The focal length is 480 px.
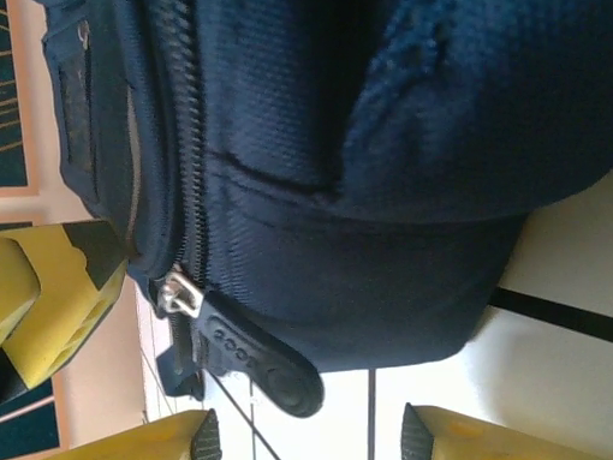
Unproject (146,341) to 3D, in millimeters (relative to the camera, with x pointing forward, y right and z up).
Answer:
(568, -195, -136)

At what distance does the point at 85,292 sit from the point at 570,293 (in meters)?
0.134

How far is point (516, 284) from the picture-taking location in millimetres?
87

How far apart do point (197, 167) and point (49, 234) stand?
3.80 inches

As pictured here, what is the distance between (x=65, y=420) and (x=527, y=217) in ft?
2.257

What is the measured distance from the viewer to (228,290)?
3.46 inches

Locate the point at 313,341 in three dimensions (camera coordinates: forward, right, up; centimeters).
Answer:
(8.8, 0.1, -2.1)

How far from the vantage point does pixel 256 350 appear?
0.086m

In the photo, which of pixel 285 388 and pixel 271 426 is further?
pixel 271 426

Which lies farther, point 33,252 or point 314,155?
point 33,252

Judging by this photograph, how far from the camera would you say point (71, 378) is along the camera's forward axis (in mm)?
605

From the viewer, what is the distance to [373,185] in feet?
0.207

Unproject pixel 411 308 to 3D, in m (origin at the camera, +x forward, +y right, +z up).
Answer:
(0.086, 0.019, -0.014)

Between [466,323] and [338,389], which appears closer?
[466,323]

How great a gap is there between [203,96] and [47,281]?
0.111 metres

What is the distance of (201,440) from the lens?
3.03 inches

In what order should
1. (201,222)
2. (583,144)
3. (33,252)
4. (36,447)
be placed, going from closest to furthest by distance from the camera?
(583,144)
(201,222)
(33,252)
(36,447)

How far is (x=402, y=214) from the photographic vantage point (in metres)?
0.066

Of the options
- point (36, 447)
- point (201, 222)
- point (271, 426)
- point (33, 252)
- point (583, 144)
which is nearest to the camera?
point (583, 144)

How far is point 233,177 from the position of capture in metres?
0.072

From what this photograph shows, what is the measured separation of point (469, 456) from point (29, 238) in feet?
0.457

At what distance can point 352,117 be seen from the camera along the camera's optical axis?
0.061 meters

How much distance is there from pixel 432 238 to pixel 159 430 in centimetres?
5.5
